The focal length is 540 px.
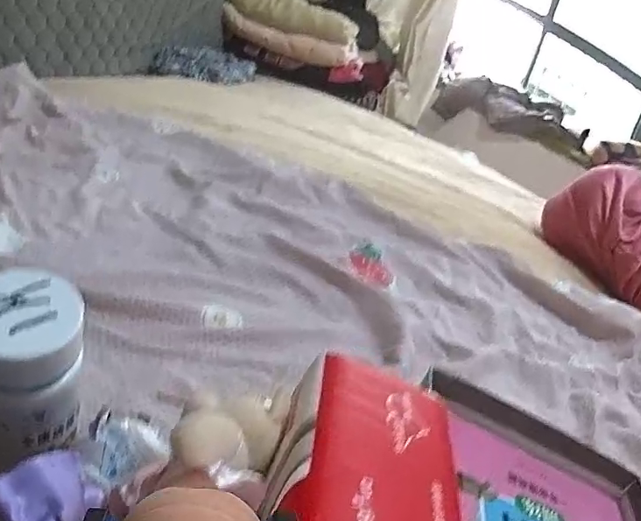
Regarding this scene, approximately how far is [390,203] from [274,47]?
4.215 ft

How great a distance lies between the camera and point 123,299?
355 millimetres

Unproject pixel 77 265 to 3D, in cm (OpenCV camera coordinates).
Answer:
(-18.4, -0.1, 38.6)

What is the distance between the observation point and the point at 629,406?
1.835ft

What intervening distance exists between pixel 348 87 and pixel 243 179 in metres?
1.47

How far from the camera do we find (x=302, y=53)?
1.92m

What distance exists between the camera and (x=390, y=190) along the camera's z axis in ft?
3.15

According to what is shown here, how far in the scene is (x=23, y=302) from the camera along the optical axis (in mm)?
180

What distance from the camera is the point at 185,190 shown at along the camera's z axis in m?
0.60

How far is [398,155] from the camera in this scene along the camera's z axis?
1.34 meters

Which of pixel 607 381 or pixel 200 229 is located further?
pixel 607 381

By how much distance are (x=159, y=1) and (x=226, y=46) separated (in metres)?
0.62

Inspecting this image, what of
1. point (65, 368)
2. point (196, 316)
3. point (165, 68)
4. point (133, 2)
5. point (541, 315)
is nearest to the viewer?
point (65, 368)

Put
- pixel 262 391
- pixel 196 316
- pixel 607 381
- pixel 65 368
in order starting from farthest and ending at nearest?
1. pixel 607 381
2. pixel 196 316
3. pixel 262 391
4. pixel 65 368

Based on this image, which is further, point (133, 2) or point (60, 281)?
point (133, 2)

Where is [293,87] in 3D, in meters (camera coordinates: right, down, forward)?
(-0.067, -0.598, 1.800)

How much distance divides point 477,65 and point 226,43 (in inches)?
80.60

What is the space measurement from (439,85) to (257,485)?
300.5 cm

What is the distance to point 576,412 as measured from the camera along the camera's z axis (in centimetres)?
49.0

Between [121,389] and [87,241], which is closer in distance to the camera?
[121,389]

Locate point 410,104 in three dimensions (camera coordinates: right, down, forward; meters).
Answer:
(0.464, -0.778, 2.592)

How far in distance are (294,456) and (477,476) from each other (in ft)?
0.68

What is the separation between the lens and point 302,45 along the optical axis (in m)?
1.91
